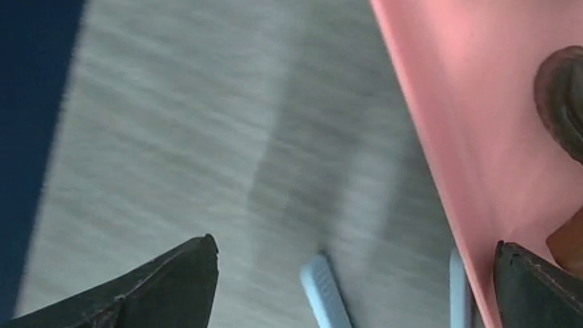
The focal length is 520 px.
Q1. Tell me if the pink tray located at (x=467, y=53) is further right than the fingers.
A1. yes

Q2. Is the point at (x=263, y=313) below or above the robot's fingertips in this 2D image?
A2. below

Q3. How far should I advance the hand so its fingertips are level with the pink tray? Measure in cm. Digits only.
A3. 3.5

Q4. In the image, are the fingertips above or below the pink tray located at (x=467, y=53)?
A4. below

